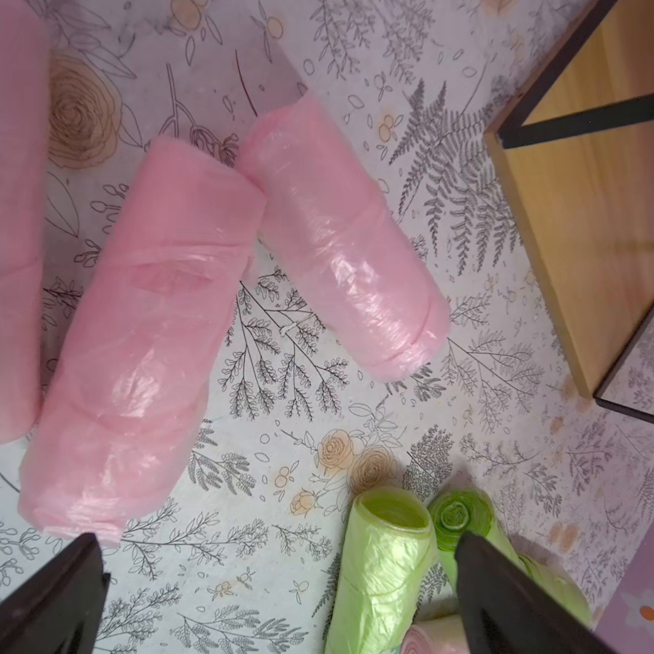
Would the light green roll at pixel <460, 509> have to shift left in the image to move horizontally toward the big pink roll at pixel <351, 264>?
yes
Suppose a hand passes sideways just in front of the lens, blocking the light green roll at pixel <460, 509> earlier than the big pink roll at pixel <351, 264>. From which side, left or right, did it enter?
right
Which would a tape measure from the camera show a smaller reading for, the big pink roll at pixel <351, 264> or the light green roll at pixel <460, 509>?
the big pink roll
